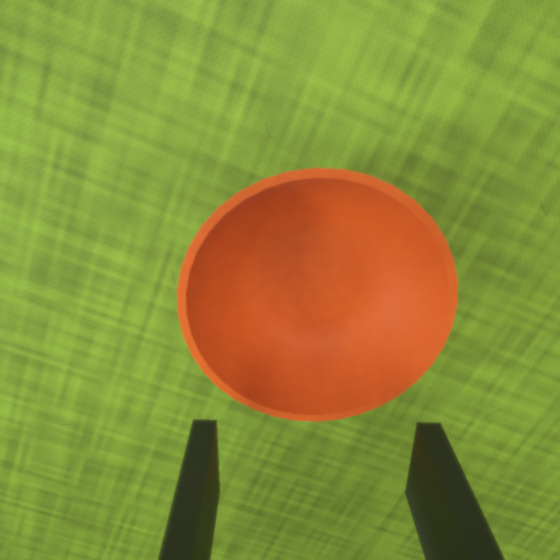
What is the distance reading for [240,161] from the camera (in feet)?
0.549

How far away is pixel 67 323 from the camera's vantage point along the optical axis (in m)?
0.193

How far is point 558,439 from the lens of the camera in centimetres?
21.7

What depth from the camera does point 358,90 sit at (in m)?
0.158

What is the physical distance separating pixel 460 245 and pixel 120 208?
0.131 meters

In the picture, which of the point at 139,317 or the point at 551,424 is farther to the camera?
the point at 551,424

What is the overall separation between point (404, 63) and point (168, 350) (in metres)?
0.143

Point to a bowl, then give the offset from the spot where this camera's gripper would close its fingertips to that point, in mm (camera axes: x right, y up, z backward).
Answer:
(317, 294), offset (7, 36, -72)

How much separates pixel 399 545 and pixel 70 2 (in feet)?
0.920

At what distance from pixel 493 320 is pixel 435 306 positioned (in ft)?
0.146

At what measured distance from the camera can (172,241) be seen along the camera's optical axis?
0.179 meters

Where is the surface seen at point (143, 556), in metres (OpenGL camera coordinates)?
(-0.073, -0.148, -0.248)

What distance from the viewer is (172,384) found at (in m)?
0.205

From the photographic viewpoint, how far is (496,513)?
23.6cm

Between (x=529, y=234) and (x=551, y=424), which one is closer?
(x=529, y=234)

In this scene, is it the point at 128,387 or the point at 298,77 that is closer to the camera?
the point at 298,77

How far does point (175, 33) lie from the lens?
0.151 meters

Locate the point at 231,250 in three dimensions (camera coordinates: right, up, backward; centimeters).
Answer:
(-1.8, 1.1, -16.9)
